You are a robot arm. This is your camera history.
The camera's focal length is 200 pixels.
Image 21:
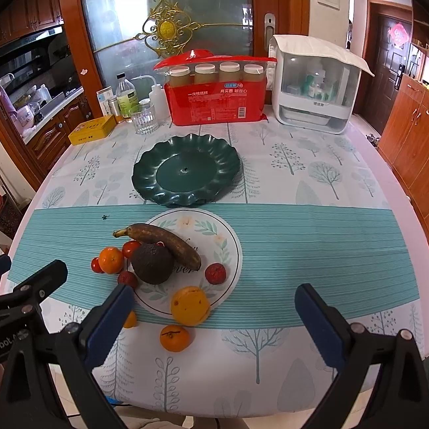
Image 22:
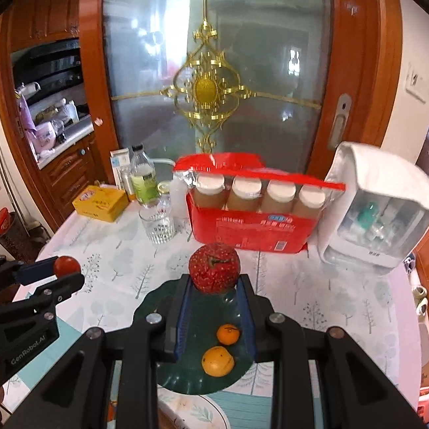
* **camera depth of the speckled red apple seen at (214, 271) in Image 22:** 10.7 cm
